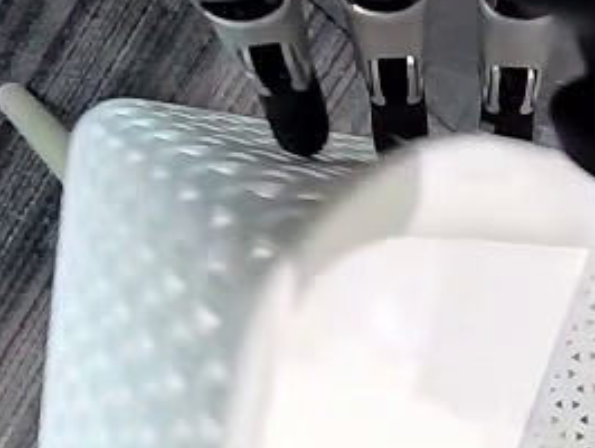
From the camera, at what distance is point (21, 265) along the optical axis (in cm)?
61.9

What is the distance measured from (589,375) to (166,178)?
24.5 centimetres

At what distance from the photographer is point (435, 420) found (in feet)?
1.02

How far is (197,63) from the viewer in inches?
24.69

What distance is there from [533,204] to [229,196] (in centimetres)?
6.6

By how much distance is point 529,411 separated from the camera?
326 mm

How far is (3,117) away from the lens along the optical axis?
586mm

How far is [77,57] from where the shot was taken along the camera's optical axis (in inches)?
23.25

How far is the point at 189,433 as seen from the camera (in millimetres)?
120

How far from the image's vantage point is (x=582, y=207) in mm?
152

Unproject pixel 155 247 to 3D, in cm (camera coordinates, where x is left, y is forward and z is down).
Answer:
(2.4, 13.2, 0.5)

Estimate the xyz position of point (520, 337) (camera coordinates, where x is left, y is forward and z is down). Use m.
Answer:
(-0.105, 0.309, 0.053)

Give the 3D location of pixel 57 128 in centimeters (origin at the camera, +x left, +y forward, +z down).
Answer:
(14.2, 48.5, -5.4)

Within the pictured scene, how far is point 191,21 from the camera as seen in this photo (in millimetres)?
614
